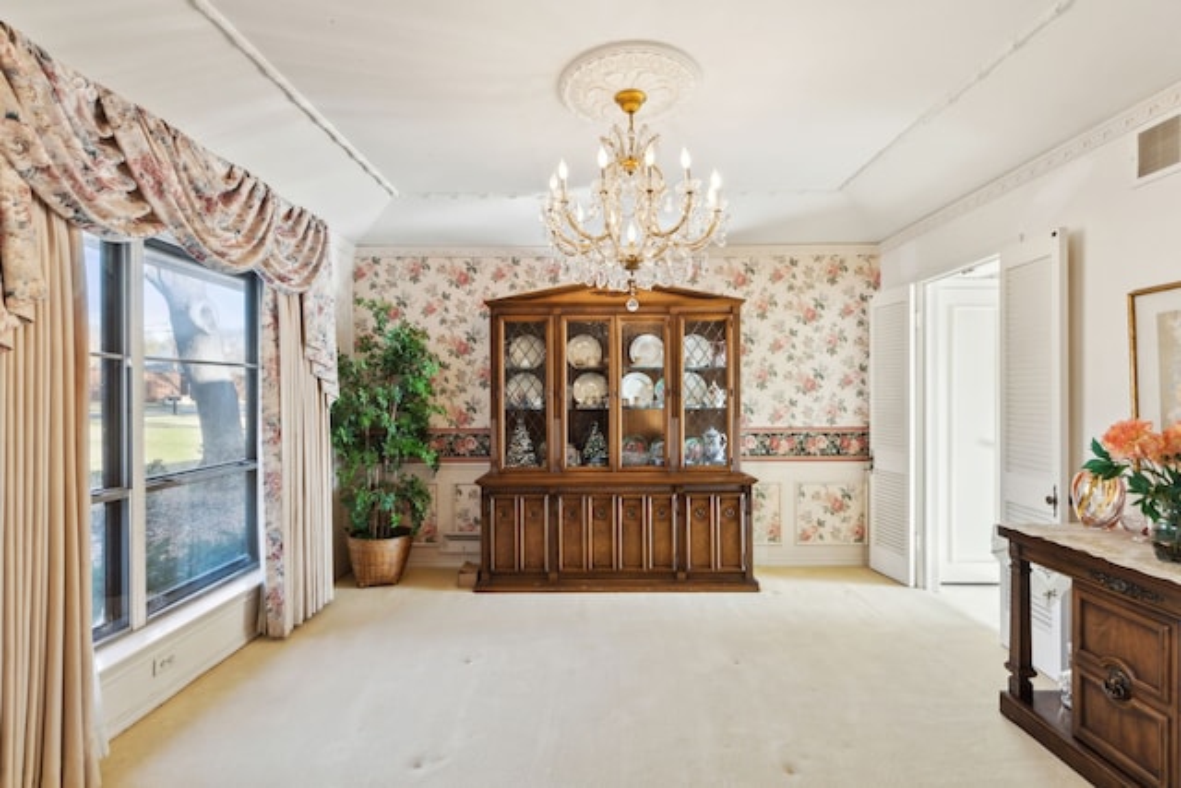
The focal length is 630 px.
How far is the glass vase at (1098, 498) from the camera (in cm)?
246.5
